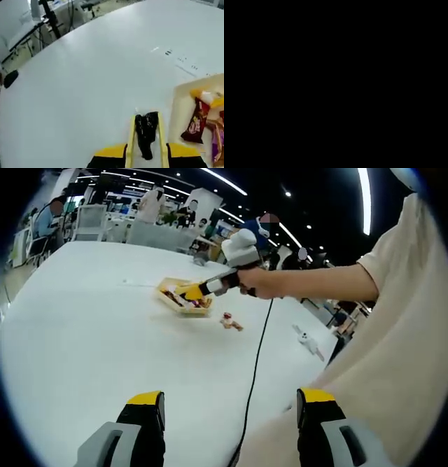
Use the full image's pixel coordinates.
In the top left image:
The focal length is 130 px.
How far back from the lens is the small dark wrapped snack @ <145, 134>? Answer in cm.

12.6cm

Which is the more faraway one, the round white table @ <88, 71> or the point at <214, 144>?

the round white table @ <88, 71>

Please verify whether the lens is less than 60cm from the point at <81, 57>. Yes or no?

yes

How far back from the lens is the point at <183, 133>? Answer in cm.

17.1cm

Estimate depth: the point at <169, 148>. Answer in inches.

3.2in

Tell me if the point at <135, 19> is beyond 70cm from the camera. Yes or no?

no

